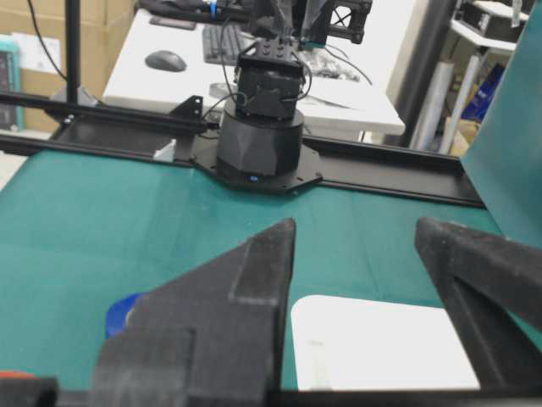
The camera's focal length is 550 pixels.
**Find the depth of pixel <131, 232>. [mm] Reply in plain English.**
678 millimetres.

**Estimate depth: pixel <59, 249>. [mm] Reply in plain English.**
I'd say 625 millimetres.

**distance from camera to pixel <79, 108>? [mm] Reply in plain English.**
Pixel <79, 108> sits about 966 millimetres away.

**For the log: distance between pixel <350, 100> and pixel <59, 249>? [mm] Reply in plain English.**
About 924 millimetres, straight-line.

**Between pixel <416, 80> and pixel <131, 245>, what's the distance? [mm] Reply in plain English.**
2050 millimetres

